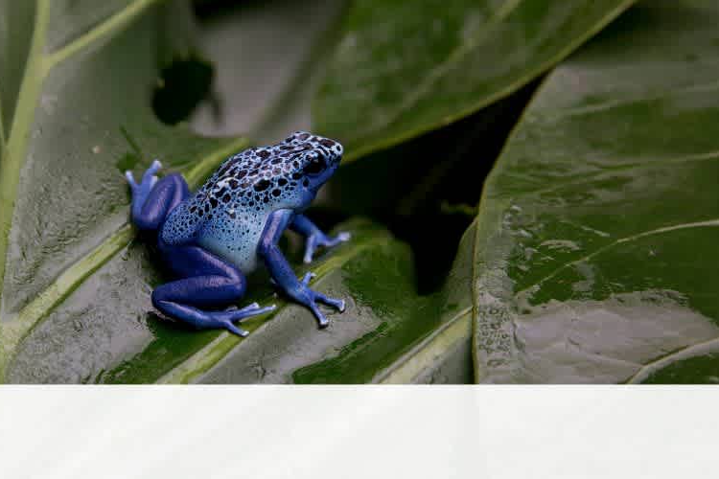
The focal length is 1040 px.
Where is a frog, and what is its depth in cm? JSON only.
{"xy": [238, 231], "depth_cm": 20.4}
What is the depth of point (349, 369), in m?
0.18
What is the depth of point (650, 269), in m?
0.18
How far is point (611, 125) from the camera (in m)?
0.21
